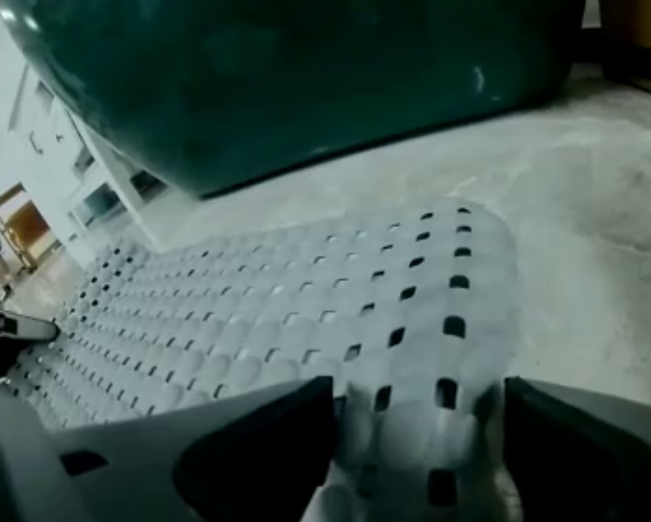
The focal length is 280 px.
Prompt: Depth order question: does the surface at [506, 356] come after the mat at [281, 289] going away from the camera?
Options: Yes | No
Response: No

